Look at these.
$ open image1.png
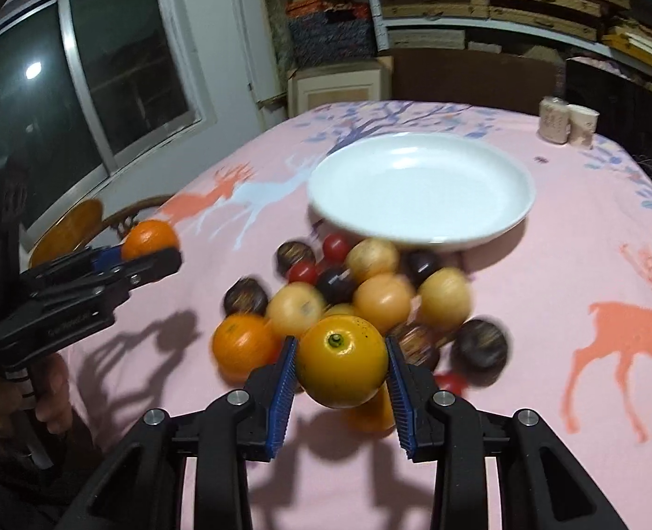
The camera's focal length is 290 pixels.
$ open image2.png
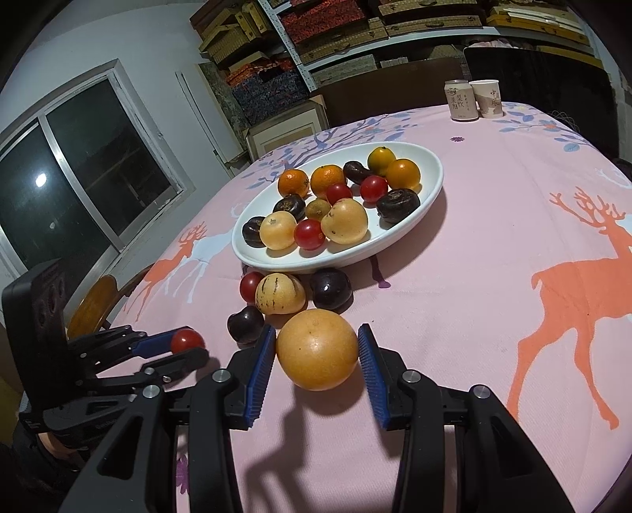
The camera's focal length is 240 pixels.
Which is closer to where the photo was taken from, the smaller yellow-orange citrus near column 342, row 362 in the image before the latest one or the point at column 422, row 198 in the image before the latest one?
the smaller yellow-orange citrus near column 342, row 362 in the image before the latest one

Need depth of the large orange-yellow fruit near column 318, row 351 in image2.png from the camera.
0.108 m

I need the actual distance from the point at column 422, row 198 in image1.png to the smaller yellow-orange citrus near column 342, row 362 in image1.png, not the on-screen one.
0.259 m

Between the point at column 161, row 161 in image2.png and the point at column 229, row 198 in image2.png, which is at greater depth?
the point at column 161, row 161 in image2.png

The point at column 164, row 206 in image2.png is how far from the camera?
1.257 m

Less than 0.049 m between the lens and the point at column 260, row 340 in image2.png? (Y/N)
N

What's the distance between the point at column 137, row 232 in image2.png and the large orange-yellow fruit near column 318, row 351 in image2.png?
1.478 m

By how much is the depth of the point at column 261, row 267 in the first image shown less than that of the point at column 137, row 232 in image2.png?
0.835 m

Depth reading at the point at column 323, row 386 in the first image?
0.099 m

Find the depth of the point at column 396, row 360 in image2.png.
0.089 m

